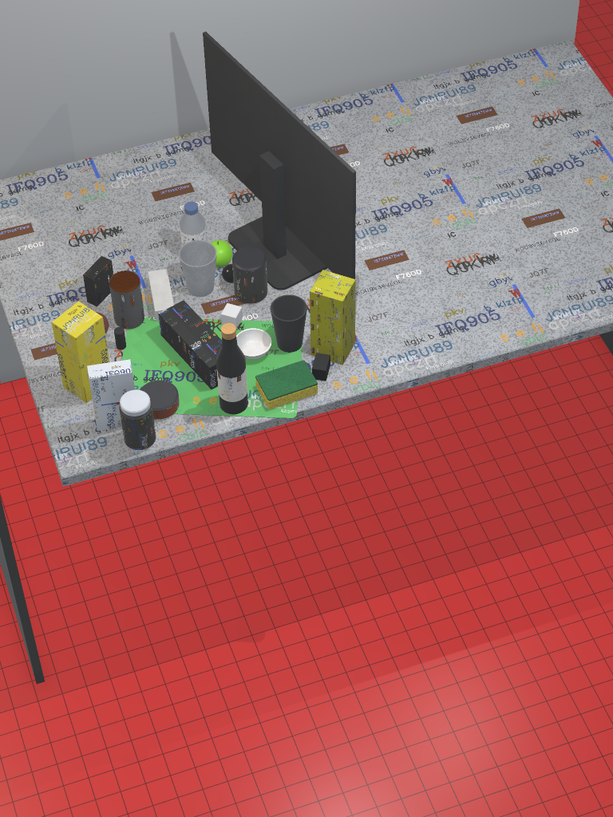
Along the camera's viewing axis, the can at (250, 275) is 3.86 m out.
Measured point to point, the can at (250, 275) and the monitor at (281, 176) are 0.22 m apart.
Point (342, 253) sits 3.77 m from the camera.
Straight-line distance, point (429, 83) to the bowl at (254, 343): 0.97 m.
